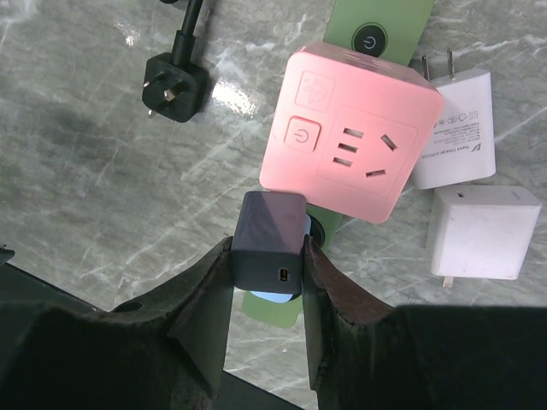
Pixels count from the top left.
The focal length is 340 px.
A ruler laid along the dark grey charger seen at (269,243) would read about 4.4 cm.
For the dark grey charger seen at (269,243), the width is 2.7 cm.
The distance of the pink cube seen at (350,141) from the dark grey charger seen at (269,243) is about 5.1 cm.
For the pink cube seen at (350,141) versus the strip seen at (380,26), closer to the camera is the pink cube.
